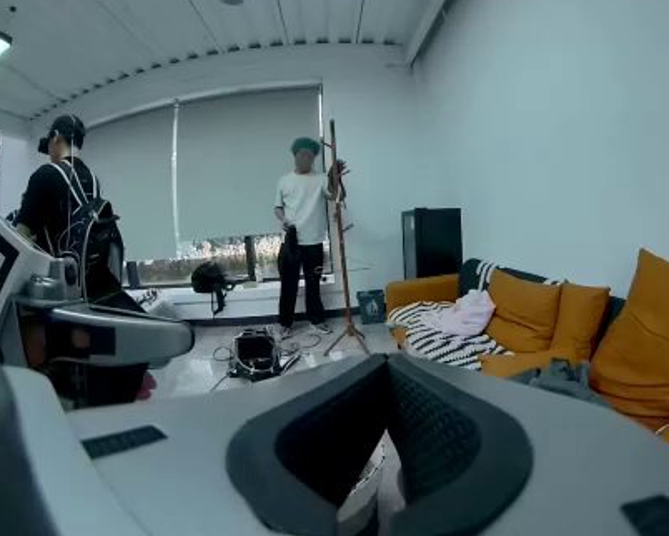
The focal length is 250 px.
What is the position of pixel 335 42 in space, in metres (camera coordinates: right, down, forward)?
(-0.106, -2.397, 2.124)

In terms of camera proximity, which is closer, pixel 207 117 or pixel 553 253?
pixel 553 253

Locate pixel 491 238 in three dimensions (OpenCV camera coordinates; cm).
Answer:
(100.1, -17.0, 141.0)

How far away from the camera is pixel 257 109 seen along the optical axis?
2.49 m

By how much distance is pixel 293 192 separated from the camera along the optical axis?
86.31 inches

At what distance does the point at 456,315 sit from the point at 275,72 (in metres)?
2.84

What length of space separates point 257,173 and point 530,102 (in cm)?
253.9

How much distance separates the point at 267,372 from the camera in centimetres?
166.0

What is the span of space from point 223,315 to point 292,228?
49.61 inches

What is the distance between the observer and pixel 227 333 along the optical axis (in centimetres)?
249.8

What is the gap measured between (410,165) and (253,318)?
2.28 meters

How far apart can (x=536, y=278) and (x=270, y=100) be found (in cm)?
296.7

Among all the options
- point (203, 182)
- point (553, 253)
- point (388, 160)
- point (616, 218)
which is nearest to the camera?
point (616, 218)

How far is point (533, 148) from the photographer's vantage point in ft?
2.97

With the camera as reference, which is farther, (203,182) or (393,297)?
(203,182)

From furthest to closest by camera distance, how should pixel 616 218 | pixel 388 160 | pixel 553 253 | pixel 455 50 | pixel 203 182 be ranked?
1. pixel 203 182
2. pixel 388 160
3. pixel 455 50
4. pixel 553 253
5. pixel 616 218

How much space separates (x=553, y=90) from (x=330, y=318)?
2568mm

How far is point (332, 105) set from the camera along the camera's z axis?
230.7 cm

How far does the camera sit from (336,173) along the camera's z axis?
5.613 ft

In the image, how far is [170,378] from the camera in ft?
5.69

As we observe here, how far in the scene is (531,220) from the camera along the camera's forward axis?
1016 millimetres

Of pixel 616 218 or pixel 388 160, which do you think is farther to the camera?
pixel 388 160

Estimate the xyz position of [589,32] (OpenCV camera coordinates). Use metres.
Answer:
(0.920, -0.881, 0.388)
